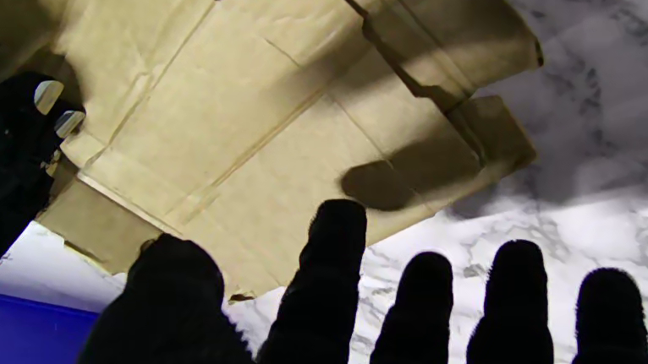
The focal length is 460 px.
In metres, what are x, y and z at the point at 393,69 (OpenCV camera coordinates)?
(0.021, -0.034, 0.137)

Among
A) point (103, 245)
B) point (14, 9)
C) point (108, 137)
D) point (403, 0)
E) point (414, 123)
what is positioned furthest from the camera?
point (103, 245)

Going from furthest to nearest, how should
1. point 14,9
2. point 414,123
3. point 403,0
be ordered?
point 14,9
point 414,123
point 403,0

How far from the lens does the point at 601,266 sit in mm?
185

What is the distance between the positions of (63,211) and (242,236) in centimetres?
8.5

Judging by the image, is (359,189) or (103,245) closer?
(359,189)

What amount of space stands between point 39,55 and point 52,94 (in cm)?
1.5

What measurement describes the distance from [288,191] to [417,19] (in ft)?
0.296

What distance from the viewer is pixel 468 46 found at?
0.415 feet

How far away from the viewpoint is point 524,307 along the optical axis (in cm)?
11.7

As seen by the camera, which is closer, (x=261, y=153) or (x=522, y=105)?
(x=522, y=105)

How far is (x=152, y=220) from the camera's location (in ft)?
0.761

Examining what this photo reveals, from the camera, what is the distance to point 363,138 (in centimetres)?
15.7

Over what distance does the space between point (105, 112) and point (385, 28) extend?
4.81 inches

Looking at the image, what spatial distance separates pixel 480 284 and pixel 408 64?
0.423ft

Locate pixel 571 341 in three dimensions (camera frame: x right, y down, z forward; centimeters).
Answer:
(13.2, 8.5, 23.4)

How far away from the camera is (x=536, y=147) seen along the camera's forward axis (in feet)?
0.499

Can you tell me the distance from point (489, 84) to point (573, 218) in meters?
0.072

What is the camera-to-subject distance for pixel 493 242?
19.3cm

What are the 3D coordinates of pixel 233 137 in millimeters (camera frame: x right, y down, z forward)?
(-33, -17, 180)

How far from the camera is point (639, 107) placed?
0.427 feet

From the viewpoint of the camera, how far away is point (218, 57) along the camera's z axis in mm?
158

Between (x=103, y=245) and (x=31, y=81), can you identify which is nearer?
(x=31, y=81)
